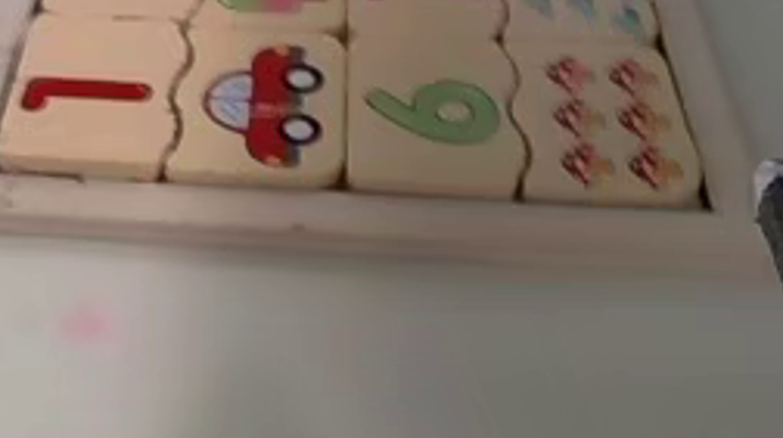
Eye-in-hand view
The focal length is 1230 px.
Is the width of the small tile located at 259,100 over 4 centimeters? (Y/N)
N.
Right or left? Which way must the small tile located at 259,100 be moved for it to appear horizontally centred in the photo?
Right.
